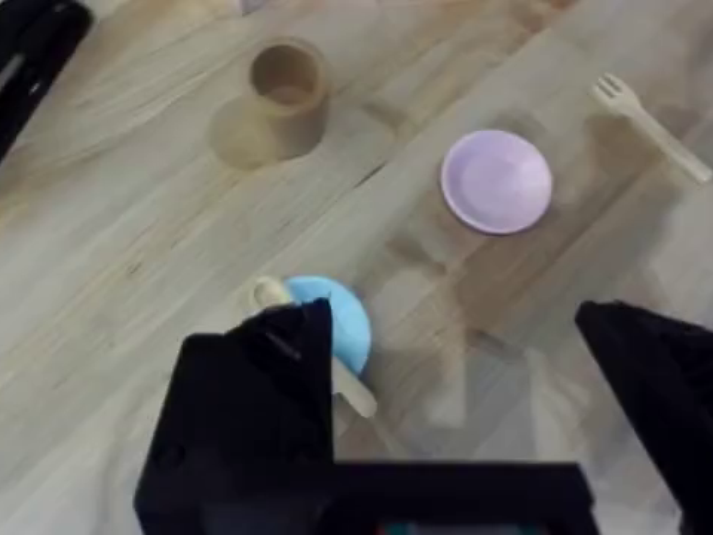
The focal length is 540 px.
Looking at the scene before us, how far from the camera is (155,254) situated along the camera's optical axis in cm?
35.9

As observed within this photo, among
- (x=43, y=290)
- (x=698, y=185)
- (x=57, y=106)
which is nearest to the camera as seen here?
(x=43, y=290)

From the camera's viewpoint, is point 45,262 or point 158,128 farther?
point 158,128

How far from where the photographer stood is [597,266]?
0.391 meters

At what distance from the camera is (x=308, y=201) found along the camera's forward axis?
0.381m

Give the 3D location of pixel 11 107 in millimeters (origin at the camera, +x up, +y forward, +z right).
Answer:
(110, 365, -239)

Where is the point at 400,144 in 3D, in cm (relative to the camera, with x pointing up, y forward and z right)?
(9.0, 40.1, 3.2)

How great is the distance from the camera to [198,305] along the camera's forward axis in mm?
353

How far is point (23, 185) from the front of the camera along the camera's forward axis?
363 millimetres

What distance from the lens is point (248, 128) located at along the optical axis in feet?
1.285

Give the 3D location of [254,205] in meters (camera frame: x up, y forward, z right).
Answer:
(0.043, 0.376, -0.072)

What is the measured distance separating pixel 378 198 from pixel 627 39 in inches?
9.92

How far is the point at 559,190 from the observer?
0.404 metres

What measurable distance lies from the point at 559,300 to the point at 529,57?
196mm

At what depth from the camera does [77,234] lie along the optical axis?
35.7 centimetres

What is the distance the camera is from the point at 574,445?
354 mm

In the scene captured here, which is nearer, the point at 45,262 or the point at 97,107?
the point at 45,262

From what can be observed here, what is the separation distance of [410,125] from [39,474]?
1.109ft

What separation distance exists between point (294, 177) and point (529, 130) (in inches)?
7.15

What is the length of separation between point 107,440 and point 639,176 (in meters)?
0.413

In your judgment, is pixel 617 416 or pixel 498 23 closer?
pixel 617 416

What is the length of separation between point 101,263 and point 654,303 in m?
0.380

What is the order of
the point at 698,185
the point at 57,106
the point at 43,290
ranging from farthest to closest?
the point at 698,185 → the point at 57,106 → the point at 43,290
